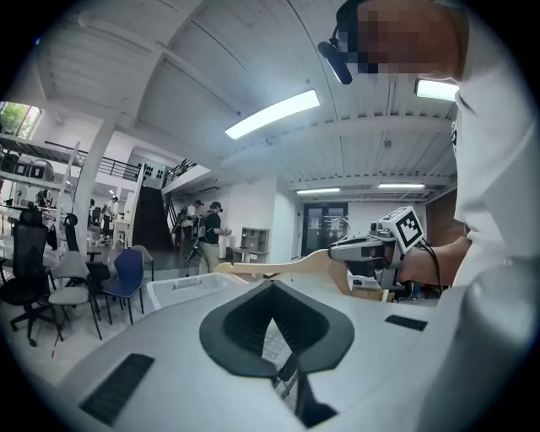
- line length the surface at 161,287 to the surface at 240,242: 3.28 metres
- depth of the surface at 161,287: 0.45 metres
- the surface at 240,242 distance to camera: 3.69 metres
